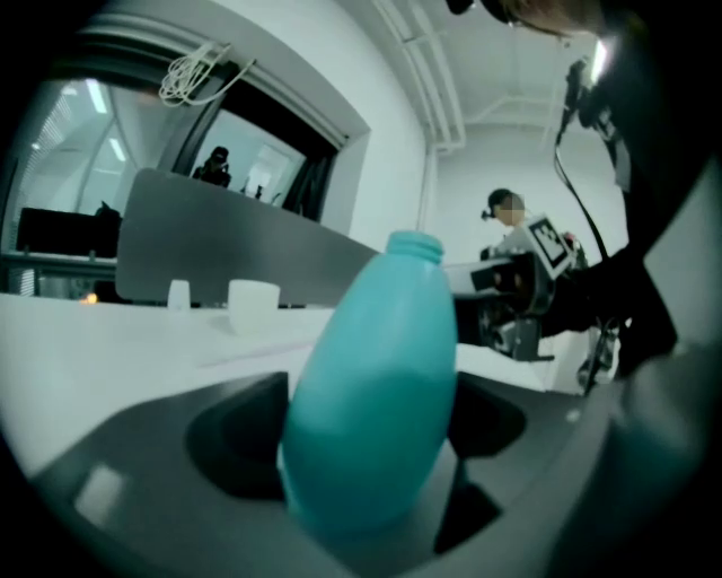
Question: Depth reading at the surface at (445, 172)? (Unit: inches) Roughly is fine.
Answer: Estimated at 73in.

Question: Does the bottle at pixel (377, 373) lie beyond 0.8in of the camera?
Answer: yes

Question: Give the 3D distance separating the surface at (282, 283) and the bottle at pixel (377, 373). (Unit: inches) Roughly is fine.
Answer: It comes to 16in.

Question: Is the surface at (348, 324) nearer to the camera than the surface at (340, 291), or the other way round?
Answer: That would be the surface at (348, 324).

